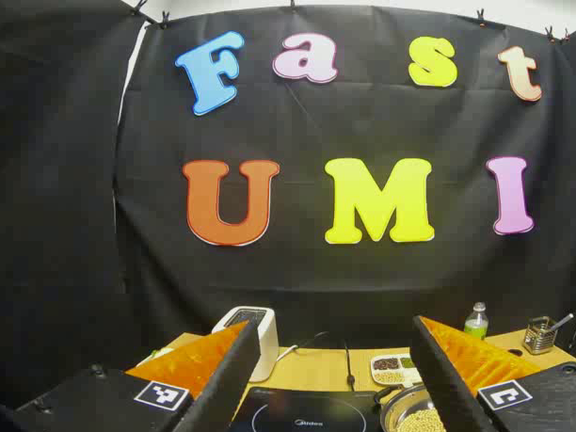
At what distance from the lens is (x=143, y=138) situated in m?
0.948

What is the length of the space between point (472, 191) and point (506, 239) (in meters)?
0.213

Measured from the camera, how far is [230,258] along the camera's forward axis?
907 mm

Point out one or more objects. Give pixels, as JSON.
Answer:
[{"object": "square black-and-white coded marker", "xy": [161, 395]}]

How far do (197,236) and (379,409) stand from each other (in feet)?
2.434

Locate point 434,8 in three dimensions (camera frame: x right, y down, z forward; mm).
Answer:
(558, -962, 842)

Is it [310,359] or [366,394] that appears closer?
[366,394]

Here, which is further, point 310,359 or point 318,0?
point 318,0

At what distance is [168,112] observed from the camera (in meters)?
0.942

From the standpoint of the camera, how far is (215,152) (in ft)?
3.035

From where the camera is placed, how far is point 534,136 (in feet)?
2.360

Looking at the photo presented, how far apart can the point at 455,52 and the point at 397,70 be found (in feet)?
0.853

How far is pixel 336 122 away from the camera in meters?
0.871

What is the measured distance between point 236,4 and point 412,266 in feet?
4.585

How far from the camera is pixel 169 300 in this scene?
94.4 centimetres

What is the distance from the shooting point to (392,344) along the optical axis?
828 mm

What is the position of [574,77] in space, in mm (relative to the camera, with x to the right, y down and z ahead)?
(1116, -615, 655)
